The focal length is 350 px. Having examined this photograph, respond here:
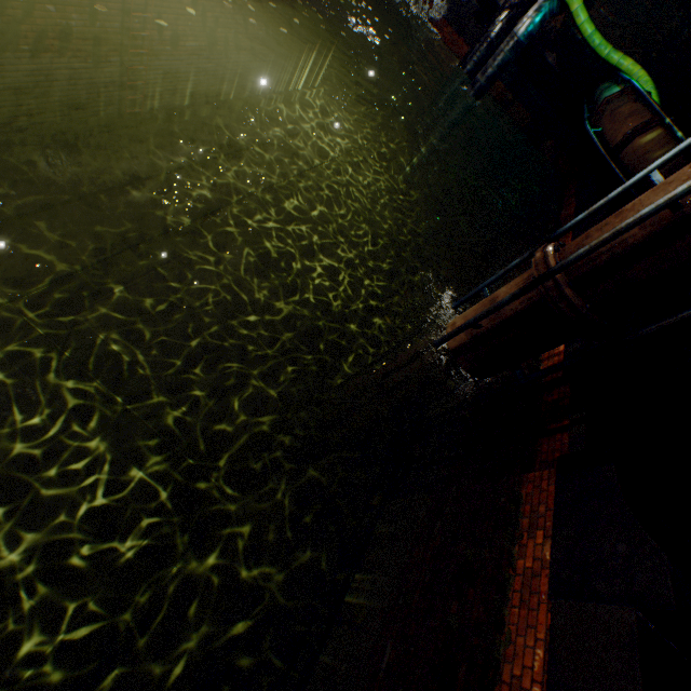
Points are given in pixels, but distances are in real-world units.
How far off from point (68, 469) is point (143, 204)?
18.6 ft

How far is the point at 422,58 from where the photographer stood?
15219mm

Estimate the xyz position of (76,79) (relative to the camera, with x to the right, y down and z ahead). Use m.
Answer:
(-5.00, -4.94, 6.41)

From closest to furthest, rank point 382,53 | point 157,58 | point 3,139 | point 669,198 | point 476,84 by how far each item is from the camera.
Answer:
1. point 669,198
2. point 3,139
3. point 157,58
4. point 476,84
5. point 382,53

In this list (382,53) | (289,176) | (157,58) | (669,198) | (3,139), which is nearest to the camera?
(669,198)

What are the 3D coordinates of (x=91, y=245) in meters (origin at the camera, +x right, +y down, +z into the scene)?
(-5.05, -1.98, 6.86)

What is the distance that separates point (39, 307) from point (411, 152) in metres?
16.2

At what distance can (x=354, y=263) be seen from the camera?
11.5m

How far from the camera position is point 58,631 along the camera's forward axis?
4582 millimetres

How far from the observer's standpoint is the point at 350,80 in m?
16.4

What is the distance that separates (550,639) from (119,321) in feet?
25.9

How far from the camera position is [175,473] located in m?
6.00

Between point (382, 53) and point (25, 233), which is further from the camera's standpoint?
point (382, 53)

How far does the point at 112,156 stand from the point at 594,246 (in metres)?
9.18

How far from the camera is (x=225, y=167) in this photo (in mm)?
9703

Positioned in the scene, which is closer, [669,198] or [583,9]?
[669,198]

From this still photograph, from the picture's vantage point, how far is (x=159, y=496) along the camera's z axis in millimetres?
5812

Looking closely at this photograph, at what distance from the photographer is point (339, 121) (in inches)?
564

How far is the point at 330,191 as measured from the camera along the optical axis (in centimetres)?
1237

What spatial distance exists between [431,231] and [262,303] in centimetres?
940

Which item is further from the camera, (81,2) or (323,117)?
(323,117)

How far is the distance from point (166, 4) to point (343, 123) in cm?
904

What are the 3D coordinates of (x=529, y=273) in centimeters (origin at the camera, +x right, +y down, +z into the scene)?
(224, -87, 420)
